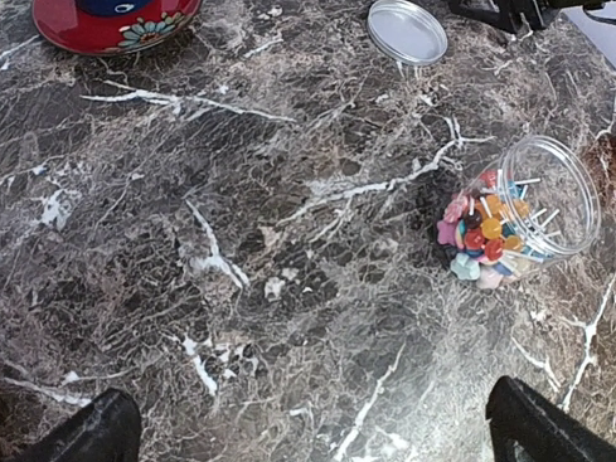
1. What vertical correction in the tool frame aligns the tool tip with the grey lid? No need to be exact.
up by 6cm
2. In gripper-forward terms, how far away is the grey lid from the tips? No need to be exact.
38cm
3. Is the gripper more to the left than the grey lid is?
yes
